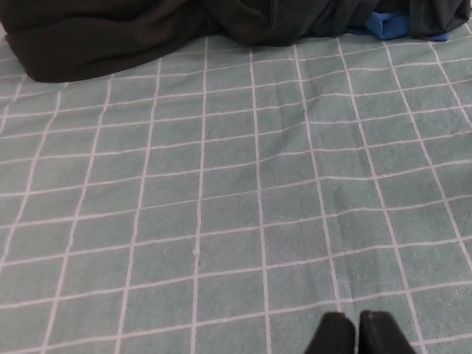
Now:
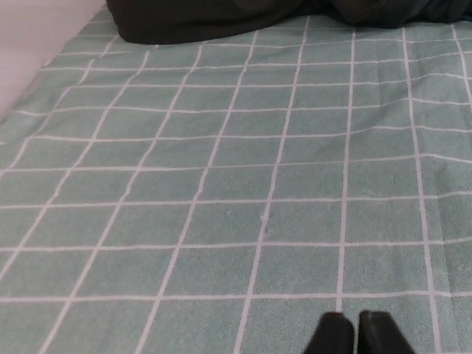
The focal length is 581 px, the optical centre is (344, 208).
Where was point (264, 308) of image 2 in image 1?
[208, 333]
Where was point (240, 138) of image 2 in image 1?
[163, 177]
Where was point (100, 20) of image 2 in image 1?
[3, 57]
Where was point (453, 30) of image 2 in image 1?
[338, 44]
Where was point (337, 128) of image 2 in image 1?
[247, 157]
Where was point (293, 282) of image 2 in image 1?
[228, 306]
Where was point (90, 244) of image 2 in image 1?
[49, 296]
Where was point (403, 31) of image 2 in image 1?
[294, 49]
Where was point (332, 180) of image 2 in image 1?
[249, 209]
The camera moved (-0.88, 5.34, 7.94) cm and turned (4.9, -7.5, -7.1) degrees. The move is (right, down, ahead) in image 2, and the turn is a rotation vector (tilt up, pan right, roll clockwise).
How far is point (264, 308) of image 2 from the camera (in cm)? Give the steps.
Match in image 1: (208, 333)
Lens distortion: small
With the camera's turn undone = (208, 333) rotated by (-4.9, 7.5, 7.1) degrees = (267, 369)
Parallax in y = 369 - 308 = 61 px
Pixels from centre = 369 - 208 = 161 px
Depth = (focal length * move down - pixels from centre * move ahead) / parallax = (581 * 5.34 - 161 * 7.94) / 61 = (3102.54 - 1278.34) / 61 = 1824.2 / 61 = 29.9 cm
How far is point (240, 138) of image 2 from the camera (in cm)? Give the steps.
Match in image 1: (163, 177)
Lens distortion: small
With the camera's turn undone = (163, 177) rotated by (-4.9, 7.5, 7.1) degrees = (246, 210)
Parallax in y = 210 - 138 = 72 px
Pixels from centre = 210 - 208 = 2 px
Depth = (focal length * move down - pixels from centre * move ahead) / parallax = (581 * 5.34 - 2 * 7.94) / 72 = (3102.54 - 15.88) / 72 = 3086.66 / 72 = 42.9 cm
